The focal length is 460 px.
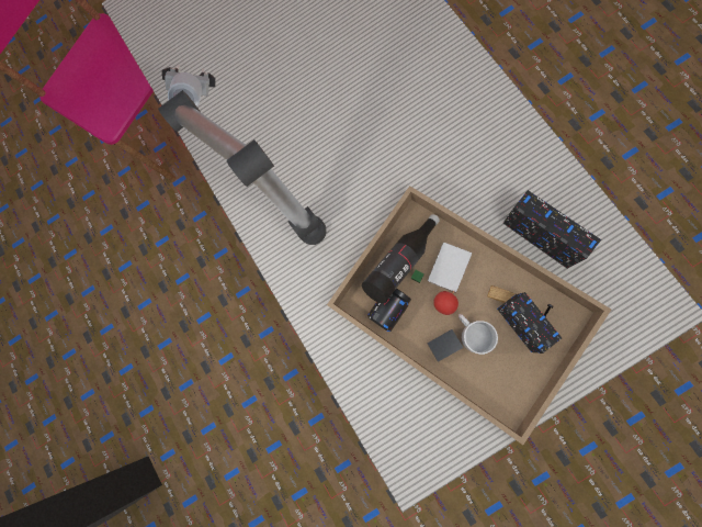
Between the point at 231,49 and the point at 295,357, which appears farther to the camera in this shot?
the point at 295,357

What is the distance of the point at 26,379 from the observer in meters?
2.141

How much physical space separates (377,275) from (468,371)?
36.8 cm

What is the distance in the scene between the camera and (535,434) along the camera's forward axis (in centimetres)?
178.7

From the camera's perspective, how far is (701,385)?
173.2 cm

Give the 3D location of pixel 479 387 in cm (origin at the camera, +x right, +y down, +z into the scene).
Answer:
(34.3, 32.8, 122.2)

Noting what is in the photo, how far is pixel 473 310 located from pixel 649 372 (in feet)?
3.282

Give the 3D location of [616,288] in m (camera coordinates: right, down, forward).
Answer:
(0.704, 0.065, 1.217)

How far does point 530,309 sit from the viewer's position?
1146 millimetres

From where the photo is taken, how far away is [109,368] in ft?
6.860

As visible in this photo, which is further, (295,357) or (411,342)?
(295,357)

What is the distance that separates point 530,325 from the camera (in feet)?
3.738

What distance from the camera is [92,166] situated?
7.498 ft

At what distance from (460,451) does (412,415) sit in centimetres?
14.9

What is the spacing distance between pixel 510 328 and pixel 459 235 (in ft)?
0.951

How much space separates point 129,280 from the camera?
7.054 ft

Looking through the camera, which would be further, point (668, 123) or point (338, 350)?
point (668, 123)

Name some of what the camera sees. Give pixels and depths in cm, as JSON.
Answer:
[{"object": "bottle", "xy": [398, 262], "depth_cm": 117.7}, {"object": "mug", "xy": [478, 336], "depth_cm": 124.1}, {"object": "block", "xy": [444, 345], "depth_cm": 121.9}, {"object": "box", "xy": [551, 231], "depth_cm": 111.8}]
